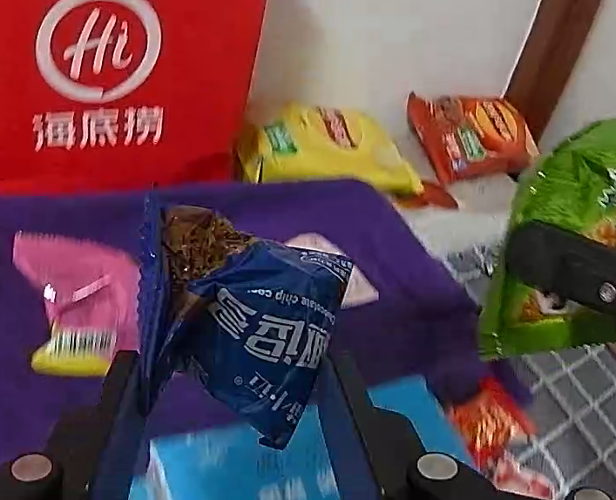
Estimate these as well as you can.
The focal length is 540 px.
Give a pixel on an orange packet, and its distance along the optical axis in centimeters.
Answer:
(x=473, y=135), 61 centimetres
How do the point at (x=65, y=327) and the point at (x=206, y=368) compare, which is closer to the camera?
Answer:
The point at (x=206, y=368).
Where in the image do you see a yellow packet, and how far from the camera (in centimeters)?
Answer:
(x=329, y=148), 50 centimetres
Let me know the depth of the green snack bag. No need to be exact.
Answer:
Around 15 centimetres.
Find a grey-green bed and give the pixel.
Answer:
Not in this picture.
